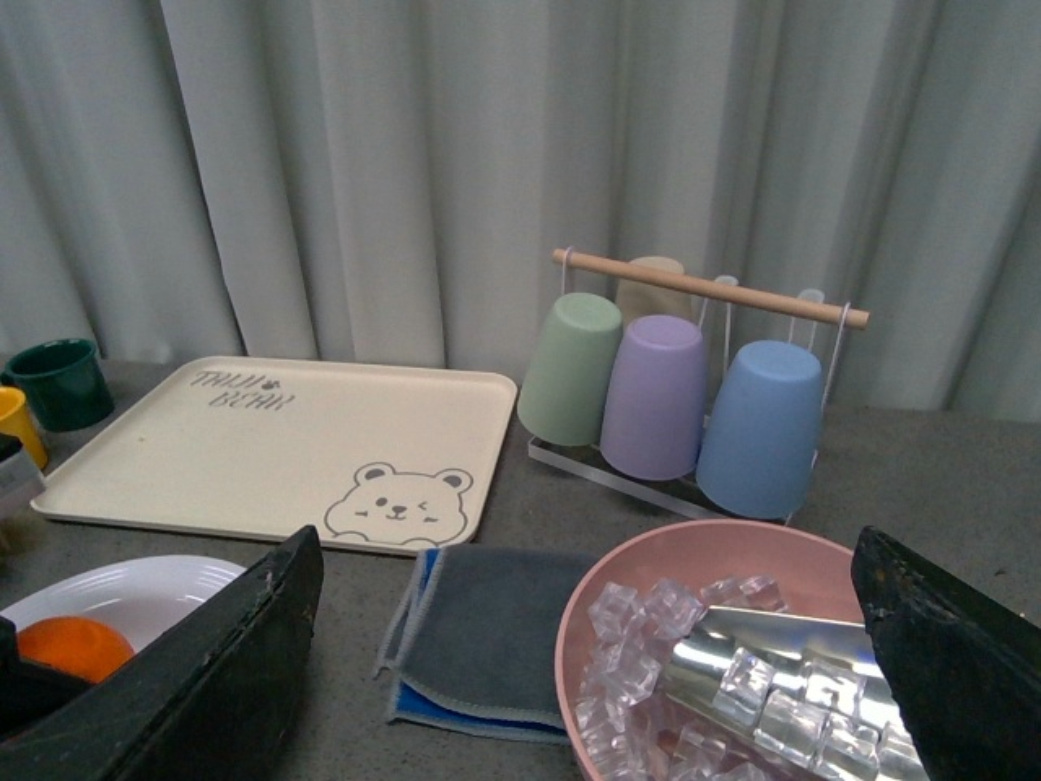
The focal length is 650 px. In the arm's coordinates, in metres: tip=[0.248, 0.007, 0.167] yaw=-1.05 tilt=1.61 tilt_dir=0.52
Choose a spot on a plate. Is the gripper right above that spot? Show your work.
Plate: at (139, 594)
Going straight down, the gripper lands: below the picture
Offset right in the picture ≈ -0.271 m
Offset up in the picture ≈ 0.239 m
Picture right, in the arm's axes = (cos(yaw), sin(yaw)) = (cos(-1.05), sin(-1.05)) = (0.498, -0.867)
Picture up, in the arm's axes = (-sin(yaw), cos(yaw)) = (0.867, 0.498)
Move = offset right × picture right + offset up × picture up = -0.271 × (0.498, -0.867) + 0.239 × (0.867, 0.498) = (0.072, 0.354) m
Goal = tip + move = (0.248, 0.007) + (0.072, 0.354) = (0.320, 0.361) m
Distance to move = √(0.072² + 0.354²) = 0.361 m
Lined up (within 0.02 m)? 0.361 ≥ 0.02, so no
